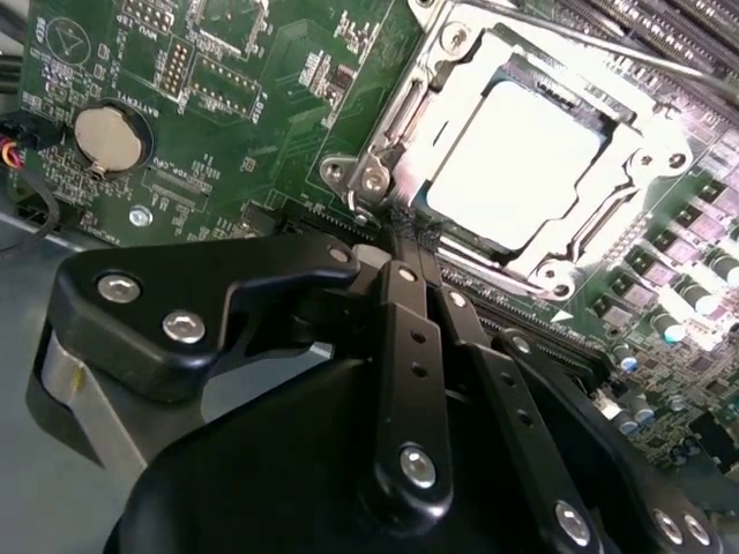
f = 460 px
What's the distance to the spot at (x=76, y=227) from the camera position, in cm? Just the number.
16.1
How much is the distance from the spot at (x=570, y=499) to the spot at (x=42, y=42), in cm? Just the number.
17.3
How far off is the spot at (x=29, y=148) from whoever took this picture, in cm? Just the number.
14.7
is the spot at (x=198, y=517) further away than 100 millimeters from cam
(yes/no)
no
